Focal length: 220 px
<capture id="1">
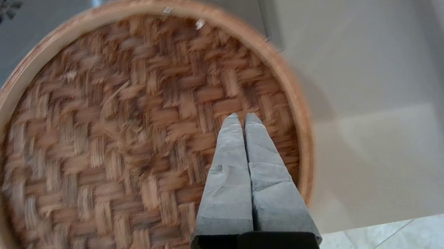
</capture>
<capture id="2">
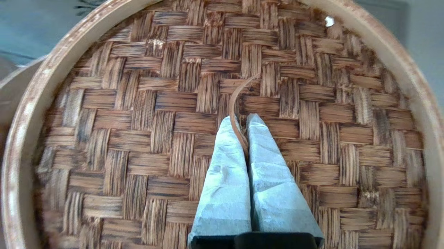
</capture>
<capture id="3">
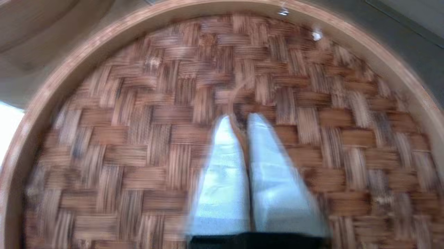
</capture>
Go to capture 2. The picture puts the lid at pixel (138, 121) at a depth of 14.8 centimetres.
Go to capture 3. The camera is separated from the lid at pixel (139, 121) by 14.3 centimetres.
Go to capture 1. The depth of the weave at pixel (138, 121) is 17.5 centimetres.
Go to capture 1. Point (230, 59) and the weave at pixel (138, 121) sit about 9.0 centimetres from each other.
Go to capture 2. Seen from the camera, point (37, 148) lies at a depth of 14.3 centimetres.
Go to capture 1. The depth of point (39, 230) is 16.8 centimetres.
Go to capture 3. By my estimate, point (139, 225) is 12.5 centimetres from the camera.
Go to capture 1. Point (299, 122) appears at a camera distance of 17.0 centimetres.
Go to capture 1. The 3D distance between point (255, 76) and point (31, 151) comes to 19.2 centimetres.
